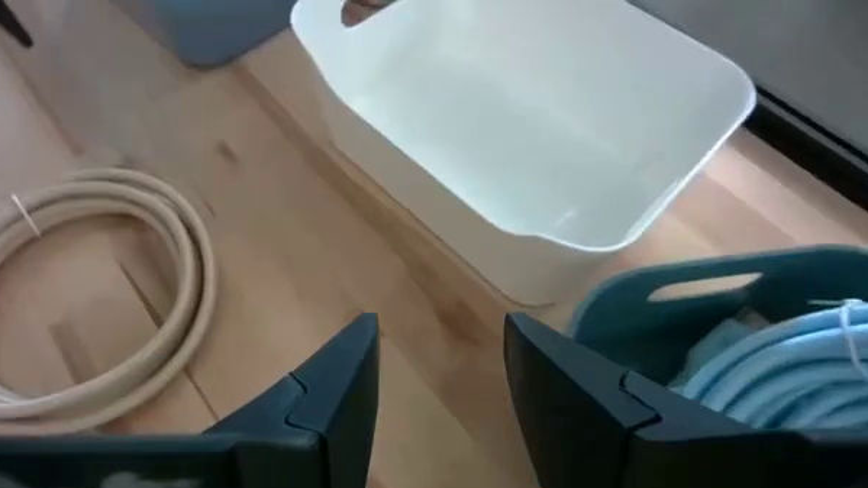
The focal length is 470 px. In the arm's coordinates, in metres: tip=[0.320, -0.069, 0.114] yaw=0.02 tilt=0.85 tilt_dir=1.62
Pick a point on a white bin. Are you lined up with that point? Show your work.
White bin: at (526, 116)
Spot straight below the gripper: (438, 426)
Error right in the image ≈ 0.064 m
Error up in the image ≈ 0.191 m
Image right, in the arm's axes = (cos(yaw), sin(yaw)) = (cos(0.02), sin(0.02)) = (1.000, 0.020)
Image up, in the arm's axes = (-sin(yaw), cos(yaw)) = (-0.020, 1.000)
Move = error right × image right + error up × image up = 0.064 × (1.000, 0.020) + 0.191 × (-0.020, 1.000) = (0.060, 0.192) m
New position = tip + move = (0.320, -0.069) + (0.060, 0.192) = (0.380, 0.123) m
Length of the move = √(0.060² + 0.192²) = 0.201 m
Lined up (within 0.02 m)? 0.201 ≥ 0.02, so no
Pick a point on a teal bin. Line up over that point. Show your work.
Teal bin: at (700, 297)
Spot straight below the gripper: (438, 426)
Error right in the image ≈ 0.112 m
Error up in the image ≈ 0.044 m
Image right, in the arm's axes = (cos(yaw), sin(yaw)) = (cos(0.02), sin(0.02)) = (1.000, 0.020)
Image up, in the arm's axes = (-sin(yaw), cos(yaw)) = (-0.020, 1.000)
Move = error right × image right + error up × image up = 0.112 × (1.000, 0.020) + 0.044 × (-0.020, 1.000) = (0.111, 0.046) m
New position = tip + move = (0.320, -0.069) + (0.111, 0.046) = (0.431, -0.023) m
Length of the move = √(0.111² + 0.046²) = 0.120 m
Already lined up (within 0.02 m)? 0.120 ≥ 0.02, so no
